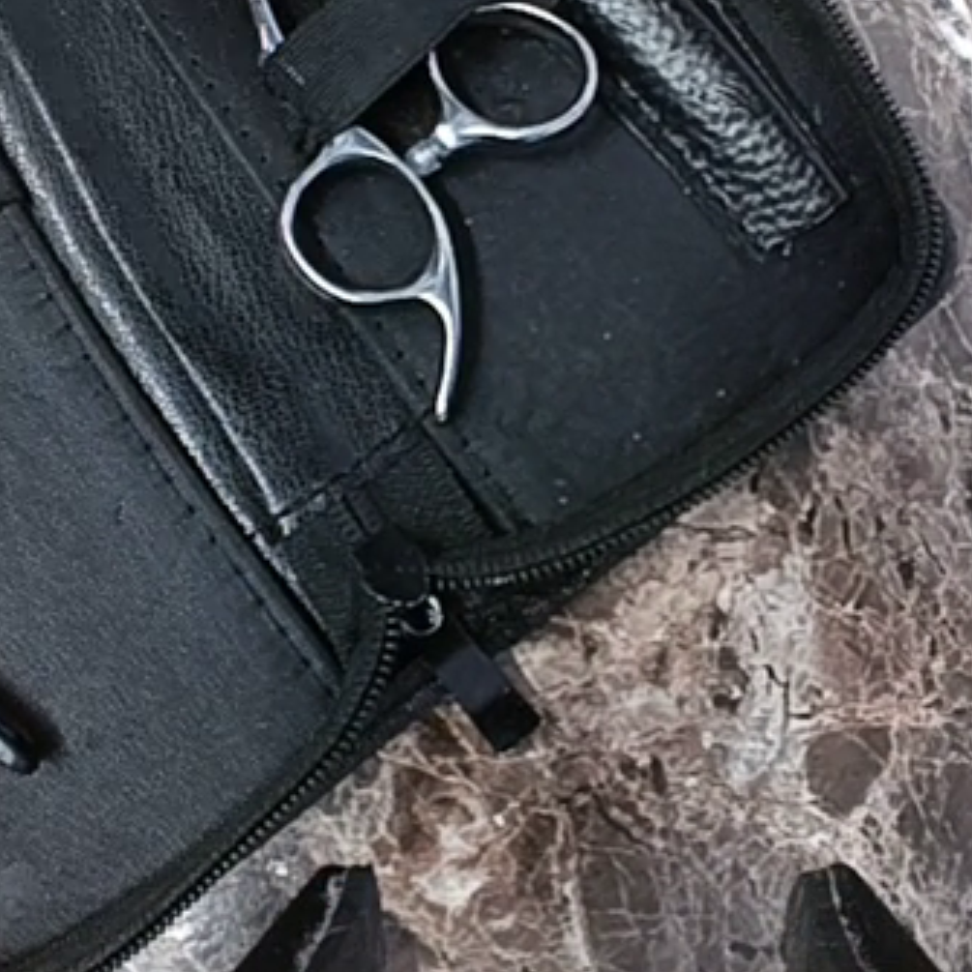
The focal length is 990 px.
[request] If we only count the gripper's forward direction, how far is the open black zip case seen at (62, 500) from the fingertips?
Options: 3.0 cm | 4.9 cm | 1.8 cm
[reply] 4.9 cm
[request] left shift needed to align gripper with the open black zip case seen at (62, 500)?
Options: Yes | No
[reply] Yes
